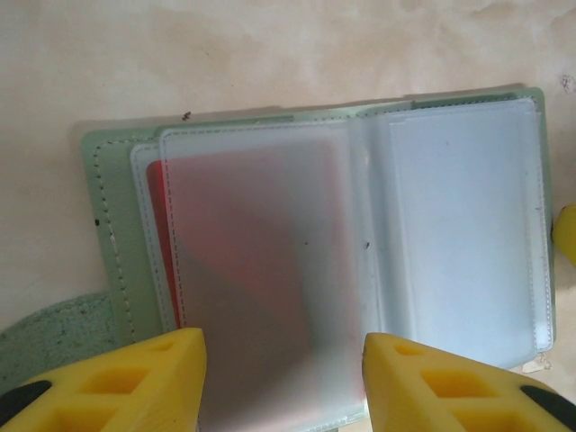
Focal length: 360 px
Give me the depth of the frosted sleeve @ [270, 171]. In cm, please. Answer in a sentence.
The frosted sleeve @ [270, 171] appears at a camera distance of 10.1 cm.
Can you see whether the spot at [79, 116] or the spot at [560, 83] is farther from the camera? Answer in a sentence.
Of the pair the spot at [79, 116] and the spot at [560, 83], the one farther out is the spot at [560, 83].
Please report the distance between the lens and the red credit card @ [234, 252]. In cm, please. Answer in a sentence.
The picture puts the red credit card @ [234, 252] at a depth of 9.9 cm.
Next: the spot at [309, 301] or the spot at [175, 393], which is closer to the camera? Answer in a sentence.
Of the spot at [309, 301] and the spot at [175, 393], the shallower in depth is the spot at [175, 393].
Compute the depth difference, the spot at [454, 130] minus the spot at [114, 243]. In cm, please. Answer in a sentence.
In this image, the spot at [454, 130] is behind the spot at [114, 243] by roughly 2.4 cm.
